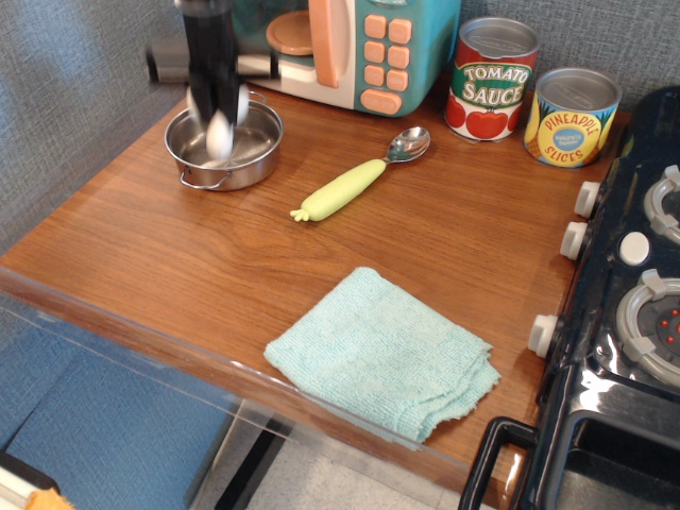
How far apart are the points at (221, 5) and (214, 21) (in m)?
0.016
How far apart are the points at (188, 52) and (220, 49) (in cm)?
2.4
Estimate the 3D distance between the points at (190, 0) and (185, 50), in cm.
4.8
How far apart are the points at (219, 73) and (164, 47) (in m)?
0.043
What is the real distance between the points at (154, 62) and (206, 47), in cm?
4.7
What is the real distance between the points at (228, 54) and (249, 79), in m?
0.029
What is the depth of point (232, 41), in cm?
47.8
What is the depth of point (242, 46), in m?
0.475
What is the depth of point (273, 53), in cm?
47.9
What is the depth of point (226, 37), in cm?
45.9
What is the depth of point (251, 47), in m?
0.475
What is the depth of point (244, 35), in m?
0.484
